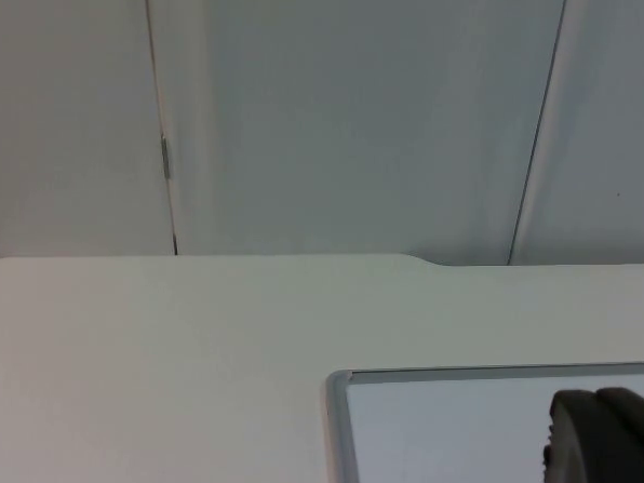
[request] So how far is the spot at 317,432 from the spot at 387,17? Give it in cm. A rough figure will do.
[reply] ~39 cm
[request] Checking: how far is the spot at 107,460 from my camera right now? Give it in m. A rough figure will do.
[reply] ~0.50 m
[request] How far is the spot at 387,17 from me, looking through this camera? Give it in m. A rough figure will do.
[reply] ~0.64 m
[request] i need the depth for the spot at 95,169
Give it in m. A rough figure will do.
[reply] ~0.71 m
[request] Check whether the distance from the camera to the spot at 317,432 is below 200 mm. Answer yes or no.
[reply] no
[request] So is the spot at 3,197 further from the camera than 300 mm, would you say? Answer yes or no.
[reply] yes
